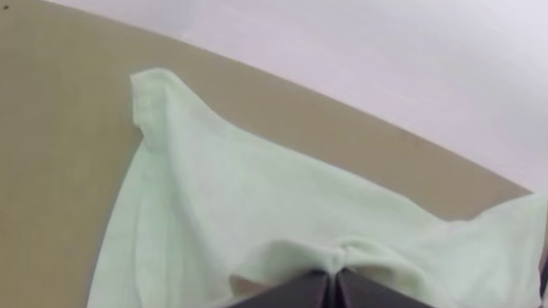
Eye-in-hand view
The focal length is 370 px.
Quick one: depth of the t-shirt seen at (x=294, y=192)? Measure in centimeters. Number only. 37.7
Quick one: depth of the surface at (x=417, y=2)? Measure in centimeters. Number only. 43.5
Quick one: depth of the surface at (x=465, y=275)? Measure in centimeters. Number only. 39.9
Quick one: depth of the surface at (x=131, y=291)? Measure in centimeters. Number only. 26.9
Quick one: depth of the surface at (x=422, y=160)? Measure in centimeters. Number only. 48.1
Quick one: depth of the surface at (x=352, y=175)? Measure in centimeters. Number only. 41.8
